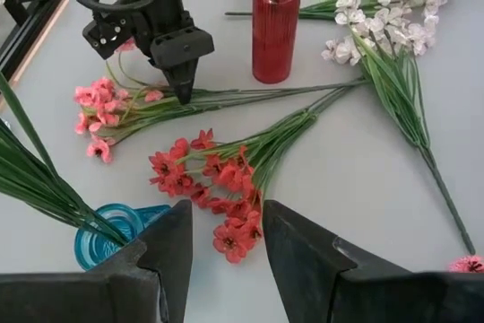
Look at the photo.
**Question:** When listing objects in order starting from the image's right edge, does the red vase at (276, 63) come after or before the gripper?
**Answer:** Before

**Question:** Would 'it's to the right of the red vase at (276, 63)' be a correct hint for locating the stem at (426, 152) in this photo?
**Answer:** Yes

